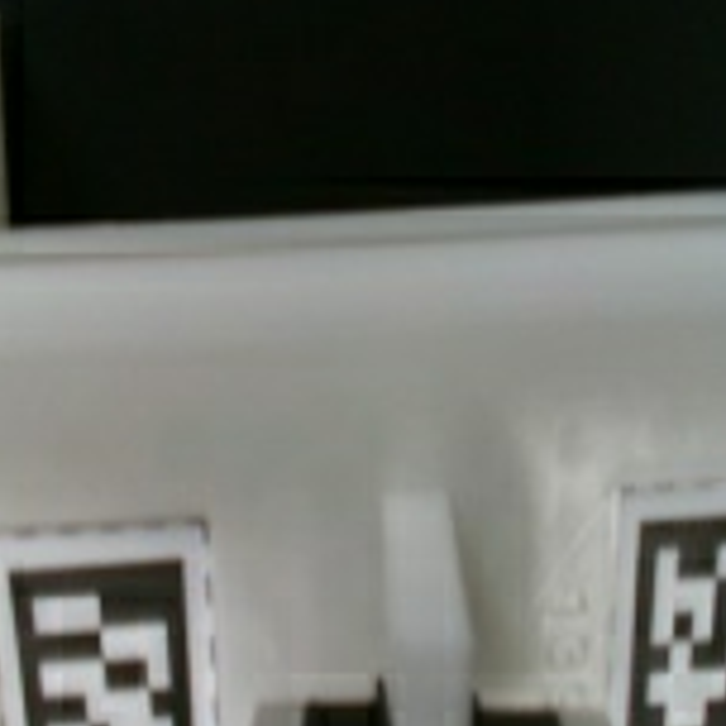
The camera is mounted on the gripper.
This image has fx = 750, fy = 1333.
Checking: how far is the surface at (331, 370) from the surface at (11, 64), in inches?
2.8

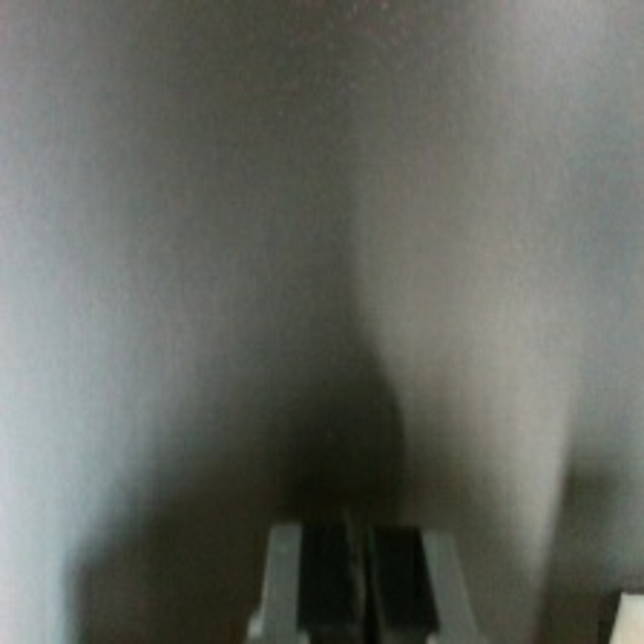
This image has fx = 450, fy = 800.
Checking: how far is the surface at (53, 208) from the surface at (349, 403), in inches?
2.0

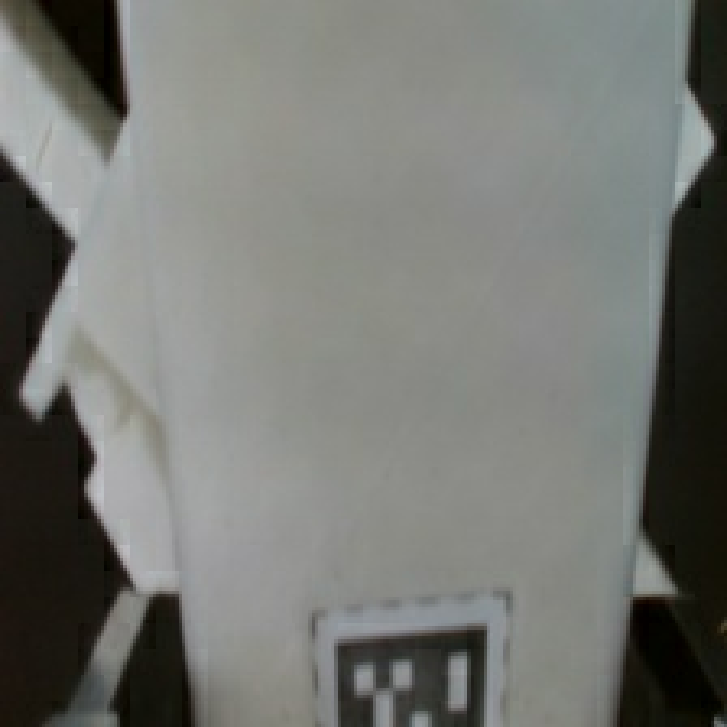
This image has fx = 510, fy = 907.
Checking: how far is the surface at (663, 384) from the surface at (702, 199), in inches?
2.0

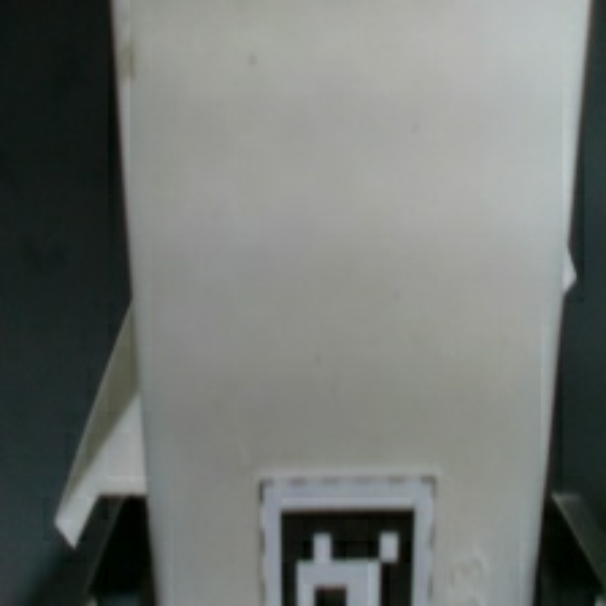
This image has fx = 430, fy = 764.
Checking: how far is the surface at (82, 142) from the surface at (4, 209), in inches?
1.8

